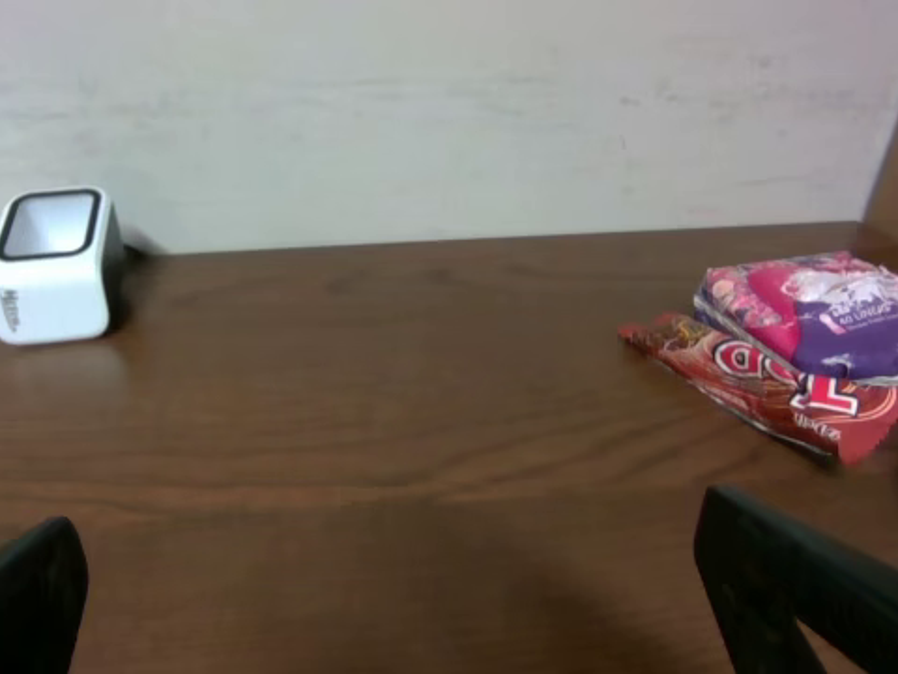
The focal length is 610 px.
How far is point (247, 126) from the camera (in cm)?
55.2
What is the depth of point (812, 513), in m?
0.31
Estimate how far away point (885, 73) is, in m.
0.56
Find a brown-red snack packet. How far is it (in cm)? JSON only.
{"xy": [824, 412], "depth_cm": 31.3}
